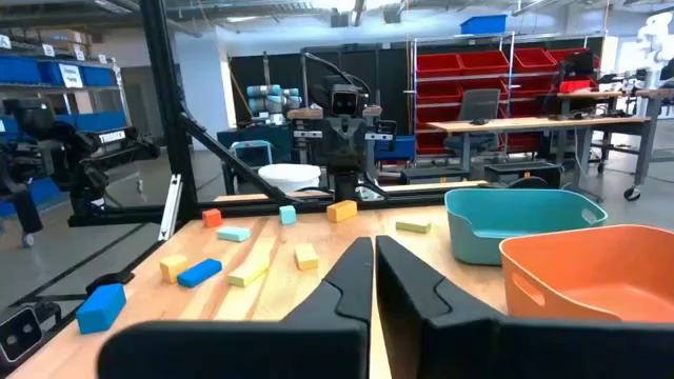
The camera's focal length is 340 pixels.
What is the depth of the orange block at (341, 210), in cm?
76.2
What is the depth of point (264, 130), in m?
2.773
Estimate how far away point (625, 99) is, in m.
3.219
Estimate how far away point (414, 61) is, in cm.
416.9
